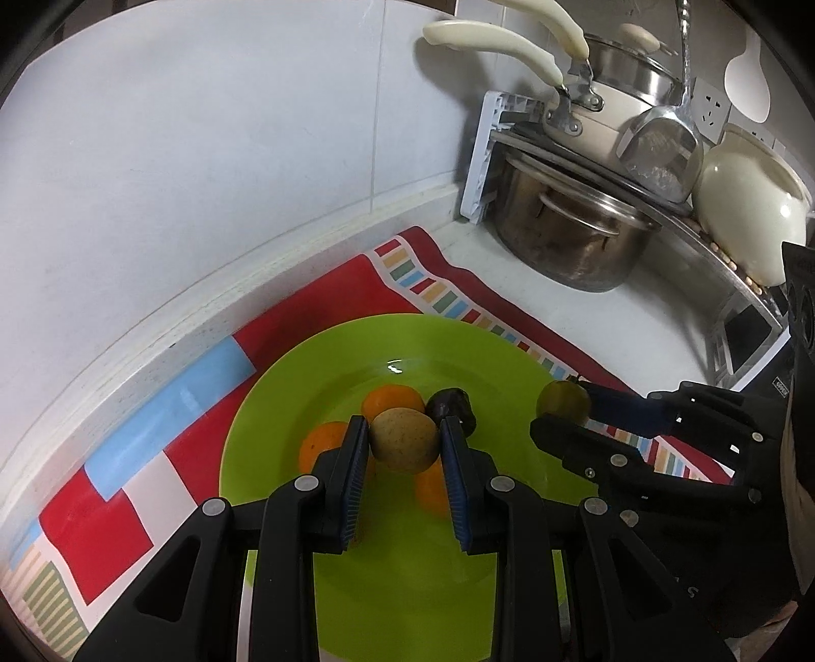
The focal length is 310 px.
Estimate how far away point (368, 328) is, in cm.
20.9
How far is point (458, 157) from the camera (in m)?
0.306
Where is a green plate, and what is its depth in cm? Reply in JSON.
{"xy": [403, 596], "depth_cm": 12.0}
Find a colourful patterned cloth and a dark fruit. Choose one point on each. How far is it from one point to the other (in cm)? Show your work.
Colourful patterned cloth: pixel (177, 461), depth ≈ 15.0 cm
Dark fruit: pixel (445, 403), depth ≈ 16.7 cm
Offset in the image plane ≈ 17.2 cm
Depth offset = 16.7 − 15.0 = 1.7 cm
Straight-line distance = √(offset in the image plane² + depth offset²) = √(17.2² + 1.7²) = 17.3 cm
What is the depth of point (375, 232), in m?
0.258
